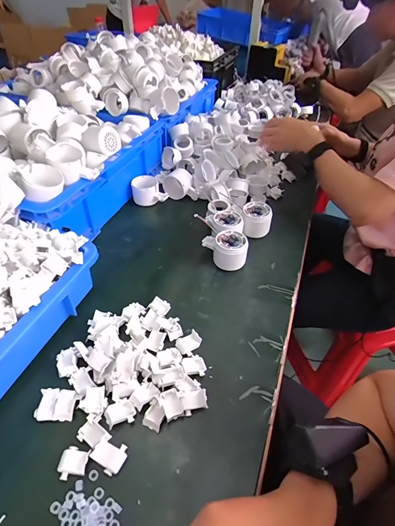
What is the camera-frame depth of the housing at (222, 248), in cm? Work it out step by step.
Edge pixels: (201, 245), (248, 245)
Physical size across the view ≈ 8.3 cm
Apparent size = 248 - 201 = 47 px
Focal length ≈ 310 px
Depth = focal length * physical size / apparent size = 310 * 8.3 / 47 = 54.7 cm
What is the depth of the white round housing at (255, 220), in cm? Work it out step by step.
Edge pixels: (257, 201), (257, 239)
Physical size across the view ≈ 7.4 cm
Apparent size = 239 - 201 = 38 px
Depth = focal length * physical size / apparent size = 310 * 7.4 / 38 = 60.4 cm
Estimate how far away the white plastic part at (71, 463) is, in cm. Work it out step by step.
Edge pixels: (74, 446), (65, 481)
Physical size across the view ≈ 3.8 cm
Apparent size = sqrt((74 - 65)^2 + (481 - 446)^2) = 36 px
Depth = focal length * physical size / apparent size = 310 * 3.8 / 36 = 32.7 cm
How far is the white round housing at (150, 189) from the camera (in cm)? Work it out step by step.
Edge pixels: (132, 196), (168, 196)
Physical size across the view ≈ 8.1 cm
Apparent size = 168 - 132 = 36 px
Depth = focal length * physical size / apparent size = 310 * 8.1 / 36 = 69.8 cm
